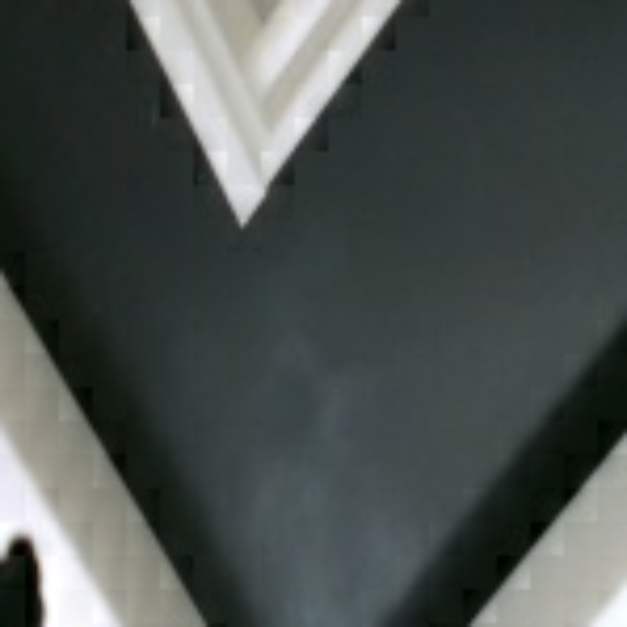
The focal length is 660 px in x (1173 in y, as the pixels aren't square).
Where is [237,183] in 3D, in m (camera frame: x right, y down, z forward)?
(-0.015, -0.014, 0.128)

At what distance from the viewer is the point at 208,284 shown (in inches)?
7.70

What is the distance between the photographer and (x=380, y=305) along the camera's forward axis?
0.646 feet

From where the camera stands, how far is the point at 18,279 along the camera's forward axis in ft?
0.640

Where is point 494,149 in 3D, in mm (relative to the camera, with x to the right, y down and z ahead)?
(52, -26, 188)

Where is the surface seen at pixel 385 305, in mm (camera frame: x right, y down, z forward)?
(21, -1, 197)

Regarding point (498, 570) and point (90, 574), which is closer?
point (90, 574)

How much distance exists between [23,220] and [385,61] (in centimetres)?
10.6

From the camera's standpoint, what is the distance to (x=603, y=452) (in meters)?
0.207

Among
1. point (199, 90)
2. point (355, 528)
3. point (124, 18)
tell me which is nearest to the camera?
point (199, 90)

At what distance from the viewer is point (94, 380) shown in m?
0.201

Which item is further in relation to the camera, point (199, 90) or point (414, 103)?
point (414, 103)

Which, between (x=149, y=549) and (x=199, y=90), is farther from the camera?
(x=149, y=549)

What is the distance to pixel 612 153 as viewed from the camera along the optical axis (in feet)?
0.618

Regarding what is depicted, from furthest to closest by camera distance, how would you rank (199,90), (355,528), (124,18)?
(355,528) > (124,18) > (199,90)

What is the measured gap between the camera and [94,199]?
0.191 m

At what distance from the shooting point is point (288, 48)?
0.132m

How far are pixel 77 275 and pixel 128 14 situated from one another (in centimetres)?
4.6

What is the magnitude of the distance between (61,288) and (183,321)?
0.035m

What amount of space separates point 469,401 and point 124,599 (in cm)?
10.6

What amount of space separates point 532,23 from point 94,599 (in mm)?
149

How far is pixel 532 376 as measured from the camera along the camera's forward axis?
202 mm

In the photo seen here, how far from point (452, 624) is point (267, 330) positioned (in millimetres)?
82
